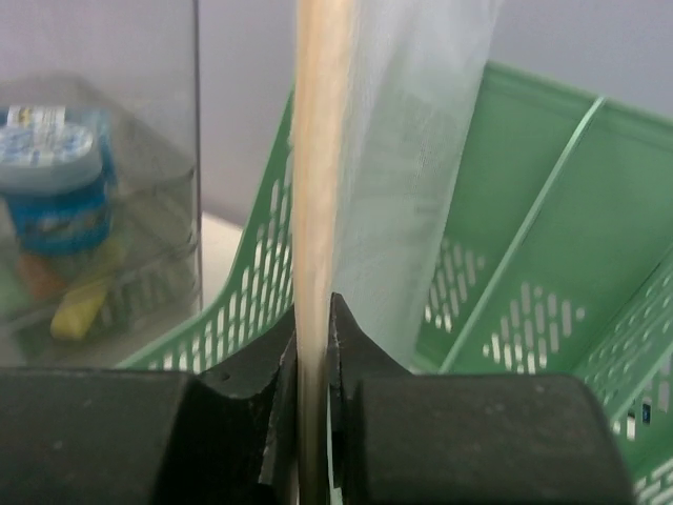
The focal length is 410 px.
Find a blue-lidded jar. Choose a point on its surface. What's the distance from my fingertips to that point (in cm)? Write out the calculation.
Where the fingertips would meet: at (319, 304), depth ~ 14.9 cm
Blue-lidded jar: at (53, 178), depth ~ 24.9 cm
Forward = object depth - fingertip depth = 24.9 - 14.9 = 10.0 cm
Right of the fingertips ~ -16.7 cm
Down from the fingertips ~ -6.6 cm
Distance = sqrt(forward**2 + right**2 + down**2) = sqrt(10.0**2 + (-16.7)**2 + (-6.6)**2) = 20.6 cm
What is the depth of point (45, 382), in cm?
3.4
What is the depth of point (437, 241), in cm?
27.6
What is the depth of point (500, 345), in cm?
32.8
